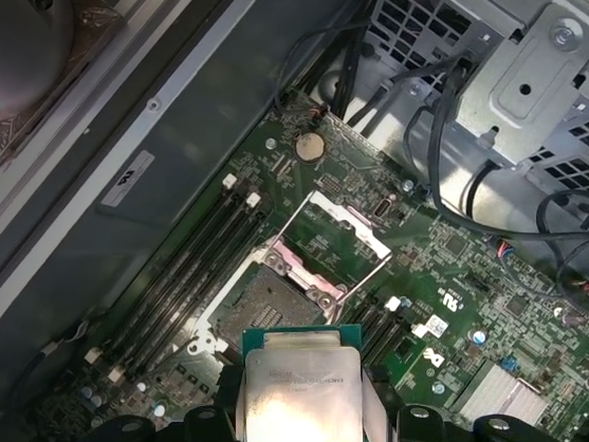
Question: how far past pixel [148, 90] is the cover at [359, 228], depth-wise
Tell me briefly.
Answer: About 0.145 meters.

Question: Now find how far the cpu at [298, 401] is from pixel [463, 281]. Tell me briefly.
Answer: About 0.184 meters, straight-line.

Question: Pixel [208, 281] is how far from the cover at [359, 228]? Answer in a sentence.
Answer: The distance is about 0.110 meters.

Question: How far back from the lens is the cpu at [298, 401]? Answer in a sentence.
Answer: I'd say 0.153 meters.

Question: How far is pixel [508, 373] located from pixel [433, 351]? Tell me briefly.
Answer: Somewhere around 0.050 meters.

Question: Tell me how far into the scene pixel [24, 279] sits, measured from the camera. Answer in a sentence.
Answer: The depth is 0.144 meters.

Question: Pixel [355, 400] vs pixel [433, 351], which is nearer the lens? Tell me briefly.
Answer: Pixel [355, 400], it seems.

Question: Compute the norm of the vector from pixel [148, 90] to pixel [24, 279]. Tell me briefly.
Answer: roughly 0.080 meters

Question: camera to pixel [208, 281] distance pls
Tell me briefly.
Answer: 0.288 meters, roughly.

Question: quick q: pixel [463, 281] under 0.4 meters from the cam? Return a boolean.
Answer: True

